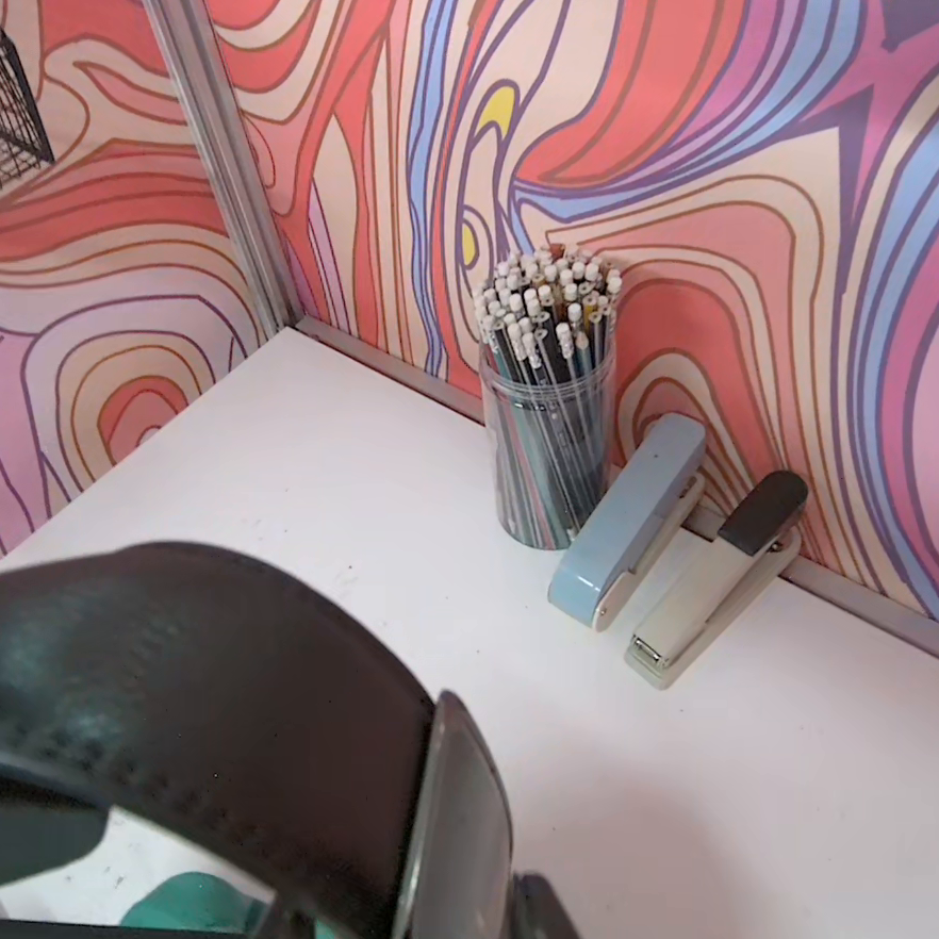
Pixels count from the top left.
Whats the length of the blue stapler near (620, 542)
Report lengths in cm. Just the number. 15.4
How far is the pencil cup from where the picture was taken? Report lengths in cm. Just the number. 44.7
